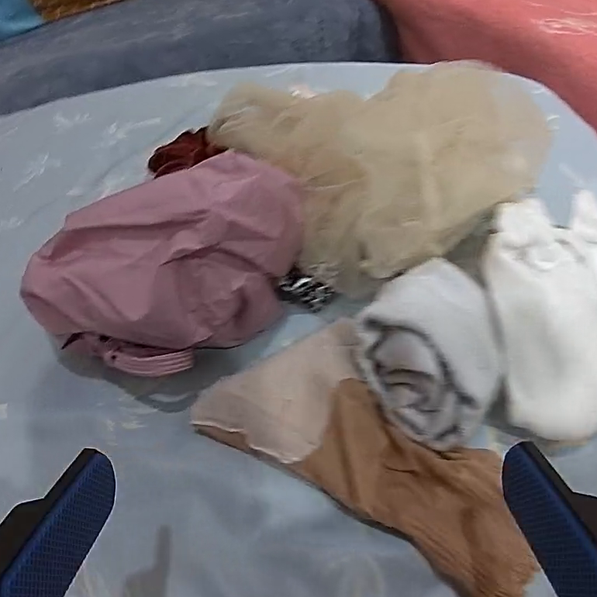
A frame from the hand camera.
Query: Does the grey-white cloth near <429, 352> come in narrower than 4.1 inches?
Result: Yep
Query: Would the grey-white cloth near <429, 352> have to shift to the right or to the left to be centred horizontally in the shot?
Result: left
